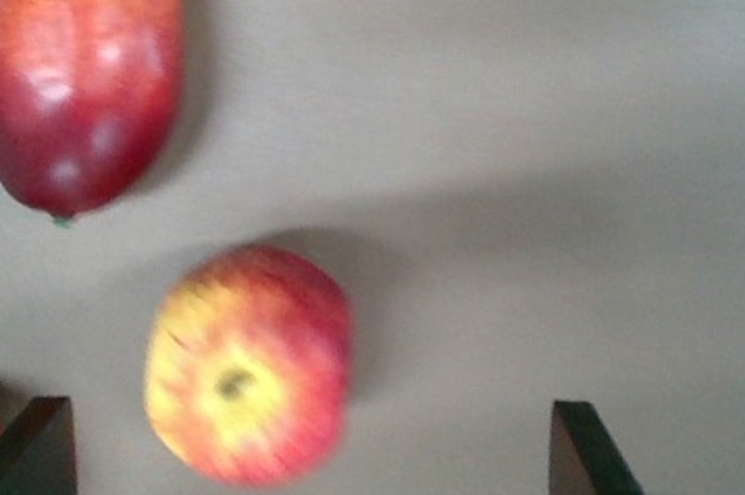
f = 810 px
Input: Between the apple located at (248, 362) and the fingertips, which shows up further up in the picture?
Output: The apple located at (248, 362) is further up in the picture.
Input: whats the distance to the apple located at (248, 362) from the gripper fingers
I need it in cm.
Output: About 7.9 cm from the apple located at (248, 362).
